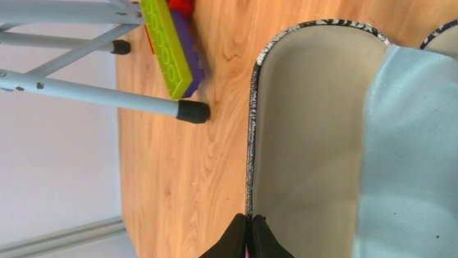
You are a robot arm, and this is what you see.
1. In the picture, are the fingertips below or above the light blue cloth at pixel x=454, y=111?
Below.
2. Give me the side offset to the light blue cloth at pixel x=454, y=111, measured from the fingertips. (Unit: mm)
71 mm right.
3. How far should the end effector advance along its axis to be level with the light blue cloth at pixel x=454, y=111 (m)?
About 0.014 m.
